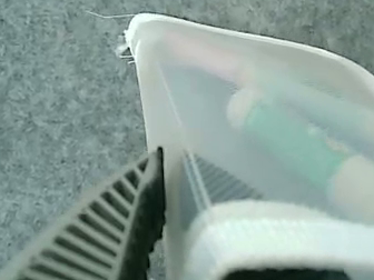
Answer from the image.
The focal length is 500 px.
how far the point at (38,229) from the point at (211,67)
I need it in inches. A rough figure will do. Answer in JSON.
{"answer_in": 5}
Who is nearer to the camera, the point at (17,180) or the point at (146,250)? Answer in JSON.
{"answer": "point at (146,250)"}
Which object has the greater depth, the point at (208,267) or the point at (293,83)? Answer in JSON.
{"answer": "point at (293,83)"}
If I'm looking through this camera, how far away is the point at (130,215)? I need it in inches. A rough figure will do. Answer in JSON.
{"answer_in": 4}
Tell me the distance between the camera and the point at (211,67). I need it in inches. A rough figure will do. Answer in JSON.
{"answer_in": 10}
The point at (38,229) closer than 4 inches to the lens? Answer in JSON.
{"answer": false}
